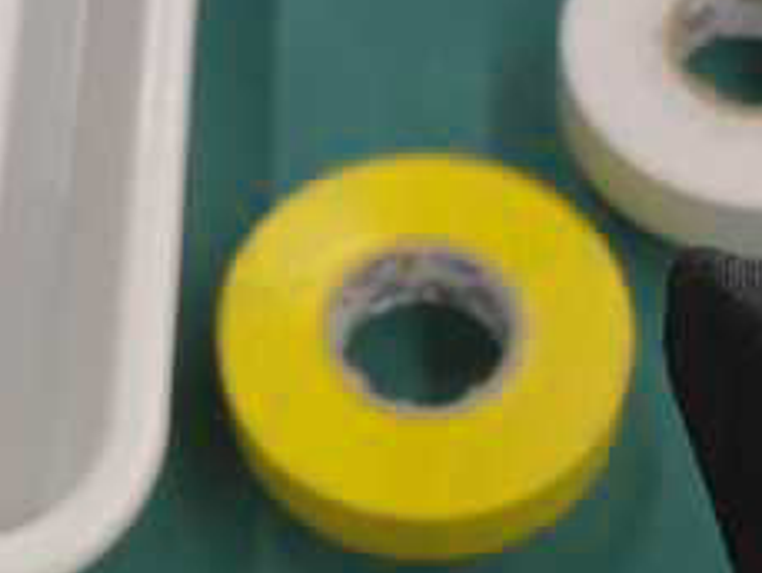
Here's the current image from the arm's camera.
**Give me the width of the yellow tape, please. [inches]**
About 2.9 inches across.

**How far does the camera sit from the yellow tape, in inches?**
Its depth is about 14.4 inches.

